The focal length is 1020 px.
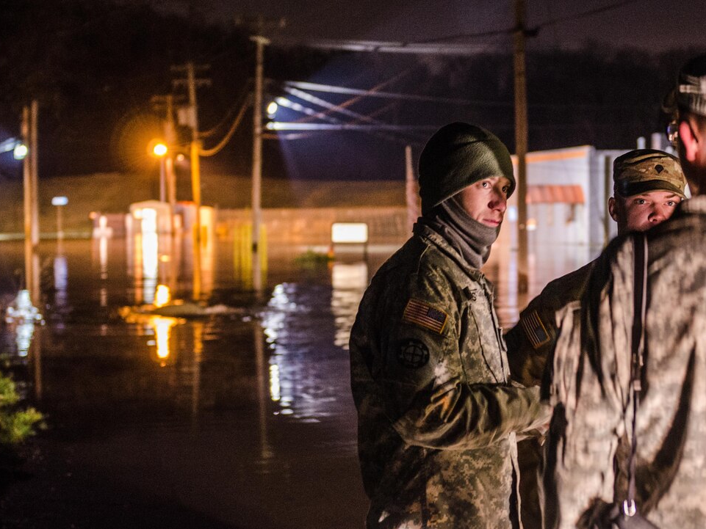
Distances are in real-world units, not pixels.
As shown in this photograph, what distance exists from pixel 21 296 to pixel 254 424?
13.1 metres

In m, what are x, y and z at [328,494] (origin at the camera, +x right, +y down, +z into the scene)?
(-0.15, 1.43, 6.33)

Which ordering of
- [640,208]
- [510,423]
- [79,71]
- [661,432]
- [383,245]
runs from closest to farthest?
[661,432] < [510,423] < [640,208] < [79,71] < [383,245]

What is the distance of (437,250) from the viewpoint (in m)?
2.85

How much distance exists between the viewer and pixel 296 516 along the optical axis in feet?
19.4

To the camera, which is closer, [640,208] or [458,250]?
[458,250]

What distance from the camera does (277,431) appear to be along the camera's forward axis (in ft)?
26.4

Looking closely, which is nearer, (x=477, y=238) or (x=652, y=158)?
(x=477, y=238)

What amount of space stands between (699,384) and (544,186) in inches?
1703

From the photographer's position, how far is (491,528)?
2.77m

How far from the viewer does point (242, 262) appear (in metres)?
31.5

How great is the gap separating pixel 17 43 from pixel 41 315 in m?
6.04

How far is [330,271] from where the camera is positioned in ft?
89.9

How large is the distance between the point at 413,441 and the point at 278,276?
22.7 meters

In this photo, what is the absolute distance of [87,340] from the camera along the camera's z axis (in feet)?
44.9

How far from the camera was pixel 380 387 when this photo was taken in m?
2.76

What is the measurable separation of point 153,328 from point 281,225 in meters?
40.7

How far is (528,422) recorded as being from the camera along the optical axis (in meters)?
2.68

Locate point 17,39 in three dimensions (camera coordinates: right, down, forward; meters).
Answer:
(-3.86, -2.59, 11.82)

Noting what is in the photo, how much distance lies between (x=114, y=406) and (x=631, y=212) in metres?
6.33

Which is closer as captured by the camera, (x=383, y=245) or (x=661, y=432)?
(x=661, y=432)

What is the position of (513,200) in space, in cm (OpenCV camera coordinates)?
(671, -268, 4276)

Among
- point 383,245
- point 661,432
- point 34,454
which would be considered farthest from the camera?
point 383,245
